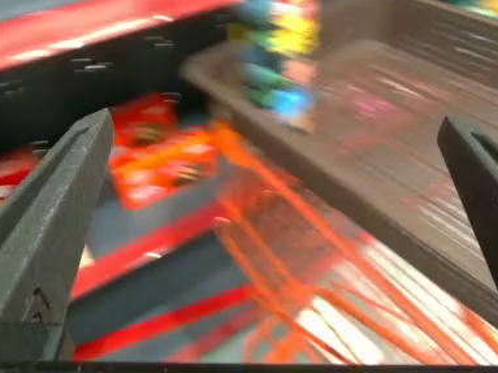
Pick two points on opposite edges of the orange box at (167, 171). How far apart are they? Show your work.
Actual span: about 8.7 cm
Edges: (157, 144), (175, 192)
Apparent span = sqrt((175 - 157)^2 + (192 - 144)^2) = 51 px
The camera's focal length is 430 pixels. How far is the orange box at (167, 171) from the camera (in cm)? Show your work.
Distance from the camera = focal length * actual span / apparent span = 430 * 8.7 / 51 = 73.4 cm
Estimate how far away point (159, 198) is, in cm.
69.0
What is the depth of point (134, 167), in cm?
65.1
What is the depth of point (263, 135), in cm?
44.9
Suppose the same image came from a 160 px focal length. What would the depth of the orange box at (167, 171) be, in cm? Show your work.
Distance from the camera = focal length * actual span / apparent span = 160 * 8.7 / 51 = 27.3 cm
